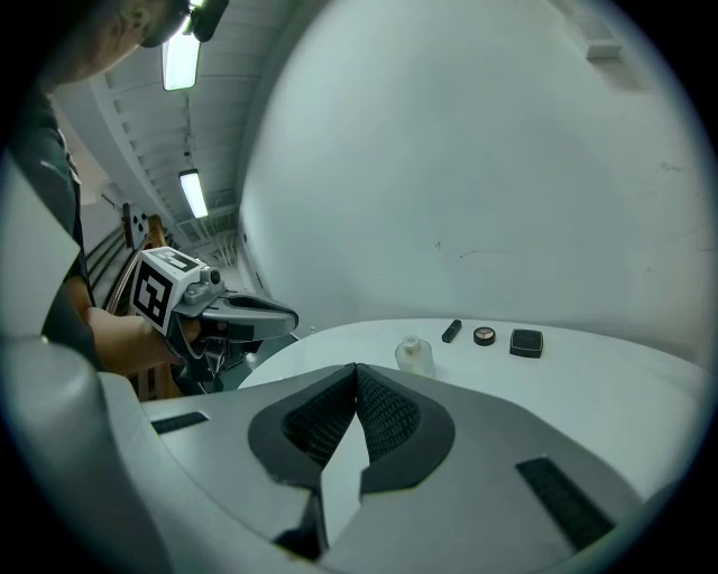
lens-to-spot at pixel <286, 203> distance (inches): 37.6
the spot at pixel <423, 355> z distance from camera (inches): 10.7
depth excess of the spot at pixel <423, 256> over the spot at pixel <499, 204> (inches): 7.4
nearer the camera, the container at <415, 354> or the spot at pixel <235, 198>: container at <415, 354>
the spot at pixel <465, 277> observed depth (inches): 15.6
